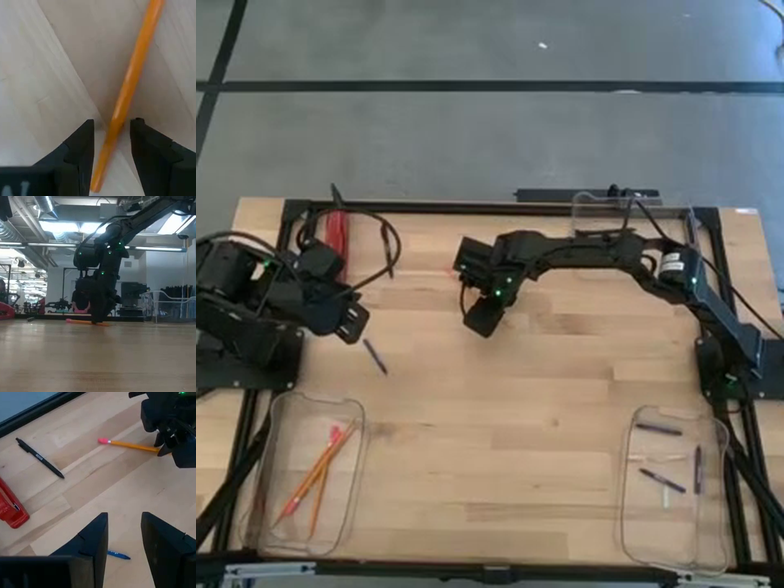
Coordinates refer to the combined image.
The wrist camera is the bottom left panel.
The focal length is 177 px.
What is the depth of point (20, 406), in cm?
41.3
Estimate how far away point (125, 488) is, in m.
0.391
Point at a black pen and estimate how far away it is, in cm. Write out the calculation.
Position in the image: (39, 457)
Opposite edges: (15, 439), (63, 478)
Span in pixels = √((63 - 15)² + (478 - 439)²) = 62 px
Actual span ≈ 14.4 cm
Depth = focal length × actual span / span in pixels = 177 × 14.4 / 62 = 41.1 cm
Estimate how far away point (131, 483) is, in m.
0.395
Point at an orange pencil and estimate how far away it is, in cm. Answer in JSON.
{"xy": [133, 445], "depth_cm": 41.7}
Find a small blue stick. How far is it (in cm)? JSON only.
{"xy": [117, 555], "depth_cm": 34.6}
